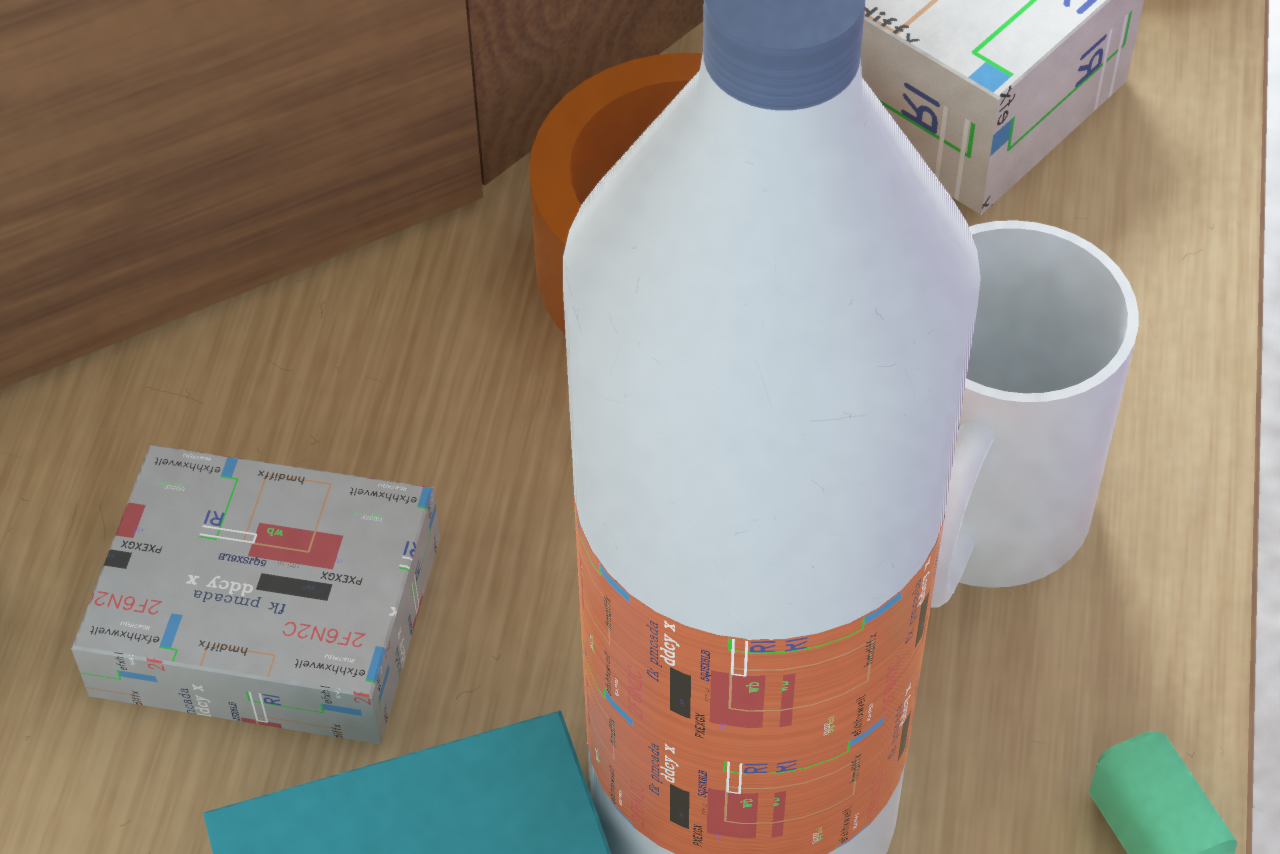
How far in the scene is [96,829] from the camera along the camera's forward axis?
69.9 centimetres

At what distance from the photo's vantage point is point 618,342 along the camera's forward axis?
497 mm

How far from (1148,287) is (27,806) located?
394mm

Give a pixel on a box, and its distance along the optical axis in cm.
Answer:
(260, 594), 71.2 cm

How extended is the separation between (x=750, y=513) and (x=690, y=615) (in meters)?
0.046

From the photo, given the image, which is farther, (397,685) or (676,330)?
(397,685)

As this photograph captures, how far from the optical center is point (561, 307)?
0.795m

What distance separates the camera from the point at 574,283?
0.510 m

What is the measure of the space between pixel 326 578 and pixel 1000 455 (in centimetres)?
19.8

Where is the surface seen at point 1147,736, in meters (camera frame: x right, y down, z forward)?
(0.141, 0.086, 0.684)

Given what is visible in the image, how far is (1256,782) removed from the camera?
1724 millimetres

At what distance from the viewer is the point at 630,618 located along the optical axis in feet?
1.866

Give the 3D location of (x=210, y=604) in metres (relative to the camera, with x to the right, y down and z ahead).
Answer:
(-0.124, 0.051, 0.710)

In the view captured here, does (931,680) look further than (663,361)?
Yes

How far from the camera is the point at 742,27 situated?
449 millimetres

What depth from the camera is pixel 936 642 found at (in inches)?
28.87

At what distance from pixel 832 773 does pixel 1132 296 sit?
17.3 cm

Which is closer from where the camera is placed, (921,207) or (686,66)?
(921,207)
